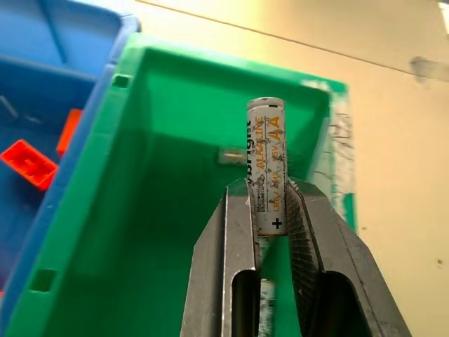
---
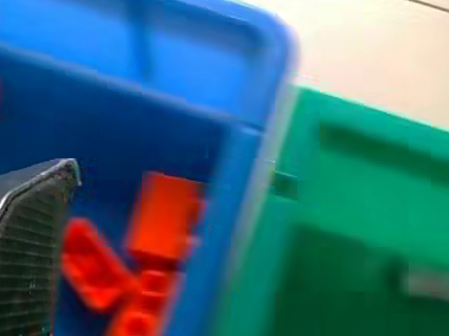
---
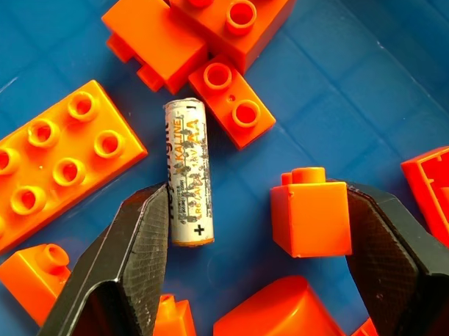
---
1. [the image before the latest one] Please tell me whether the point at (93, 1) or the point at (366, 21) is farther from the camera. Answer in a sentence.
Given the point at (93, 1) and the point at (366, 21), the farther one from the lens is the point at (366, 21).
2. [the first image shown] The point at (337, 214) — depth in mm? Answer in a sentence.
From where the picture was taken, the point at (337, 214) is about 70 millimeters away.
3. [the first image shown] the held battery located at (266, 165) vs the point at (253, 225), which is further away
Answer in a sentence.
Depth comparison of the held battery located at (266, 165) and the point at (253, 225): the farther is the held battery located at (266, 165).
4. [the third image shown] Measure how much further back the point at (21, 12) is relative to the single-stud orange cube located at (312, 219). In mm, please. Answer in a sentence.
With the single-stud orange cube located at (312, 219) set to zero depth, the point at (21, 12) sits at 30 millimeters.
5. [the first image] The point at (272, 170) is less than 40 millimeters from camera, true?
no
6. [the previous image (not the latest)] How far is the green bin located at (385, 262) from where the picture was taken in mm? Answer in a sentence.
Looking through the camera, the green bin located at (385, 262) is about 206 millimeters away.
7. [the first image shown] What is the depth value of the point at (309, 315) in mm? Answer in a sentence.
The estimated depth of the point at (309, 315) from the camera is 63 millimeters.
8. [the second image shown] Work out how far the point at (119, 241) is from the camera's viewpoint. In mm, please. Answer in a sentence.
The depth of the point at (119, 241) is 204 millimeters.
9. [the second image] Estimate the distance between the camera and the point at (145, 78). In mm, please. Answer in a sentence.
In camera coordinates, the point at (145, 78) has a depth of 227 millimeters.
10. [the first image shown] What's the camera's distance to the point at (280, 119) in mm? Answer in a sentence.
From the lens, the point at (280, 119) is about 97 millimeters away.
